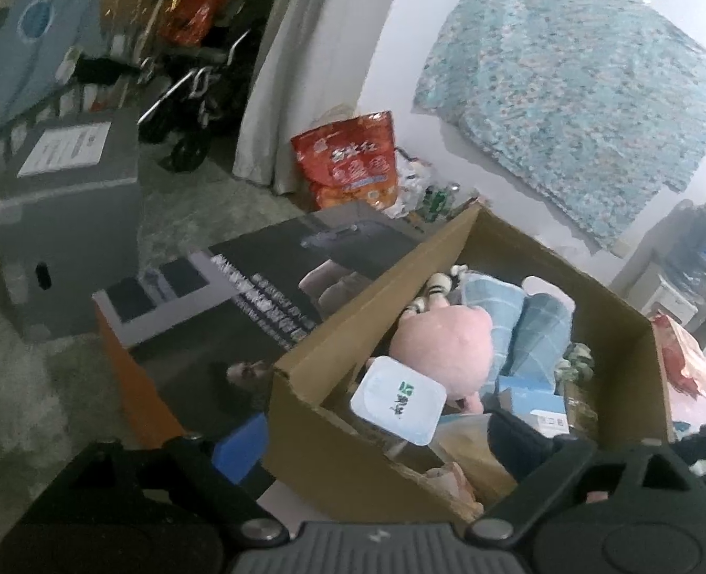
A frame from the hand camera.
How much farther than the spot at (114,119) is the spot at (648,211) from the camera, in m? by 0.563 m
Depth to the spot at (665,316), please. Use m. That's 0.615 m.
Could you estimate how far the spot at (360,250) is from the camera, in m? Approximately 0.617 m.
How far does the camera sit from the spot at (389,246), in m? The camera is 0.649 m from the spot at (389,246).
What's the distance from my viewpoint to the spot at (141,378), in m? Somewhere near 0.341 m.
What's the camera depth reading for the spot at (302,115), in m? I'd say 1.343 m.
how far the spot at (648,211) from the spot at (141,378)
Use m. That's roughly 1.975 m.
